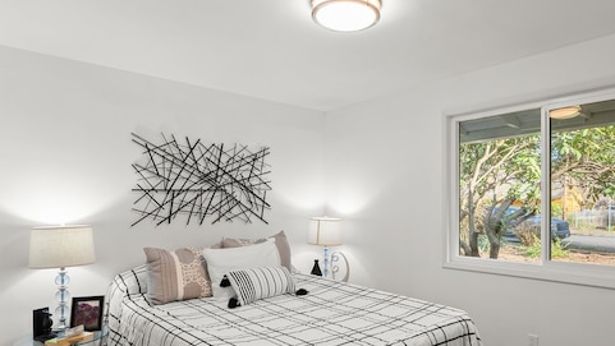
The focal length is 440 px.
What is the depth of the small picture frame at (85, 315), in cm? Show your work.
Edge pixels: (87, 296), (87, 331)
Physical size ≈ 23.7 cm
Apparent size = 331 − 296 = 35 px
Depth = focal length × physical size / apparent size = 440 × 23.7 / 35 = 297.9 cm
